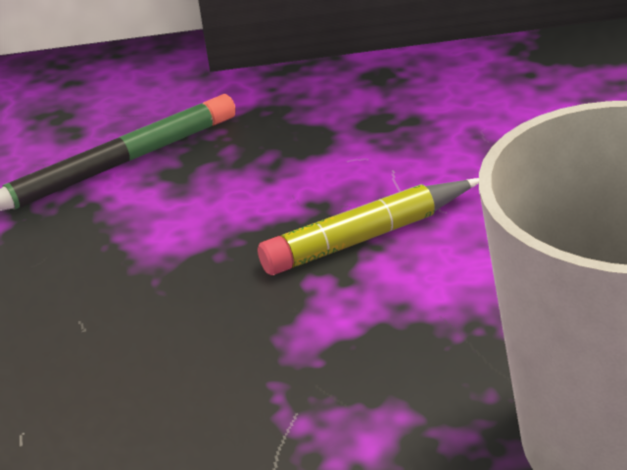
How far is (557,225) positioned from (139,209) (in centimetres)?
18.6

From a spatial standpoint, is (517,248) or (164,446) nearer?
(517,248)

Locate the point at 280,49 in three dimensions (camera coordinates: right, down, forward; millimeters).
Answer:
(-15, -85, 531)

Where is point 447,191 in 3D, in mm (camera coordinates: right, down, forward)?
(48, -16, 422)

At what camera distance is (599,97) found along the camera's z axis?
0.48 m

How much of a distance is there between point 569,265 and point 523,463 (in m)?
0.09

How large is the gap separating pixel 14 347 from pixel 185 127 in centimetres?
13.3

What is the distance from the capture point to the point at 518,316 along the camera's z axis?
28.1 cm

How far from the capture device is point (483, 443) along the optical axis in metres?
0.33

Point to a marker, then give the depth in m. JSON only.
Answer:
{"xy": [357, 225], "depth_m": 0.408}

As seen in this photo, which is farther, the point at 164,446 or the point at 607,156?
the point at 164,446

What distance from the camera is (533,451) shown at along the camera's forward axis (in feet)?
1.03

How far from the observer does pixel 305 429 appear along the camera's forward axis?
34.3 centimetres

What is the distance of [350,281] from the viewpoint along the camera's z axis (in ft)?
1.31

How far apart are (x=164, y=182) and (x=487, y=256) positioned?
0.445 feet

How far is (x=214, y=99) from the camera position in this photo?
49.1 centimetres

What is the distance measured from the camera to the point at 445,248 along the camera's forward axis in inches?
16.07
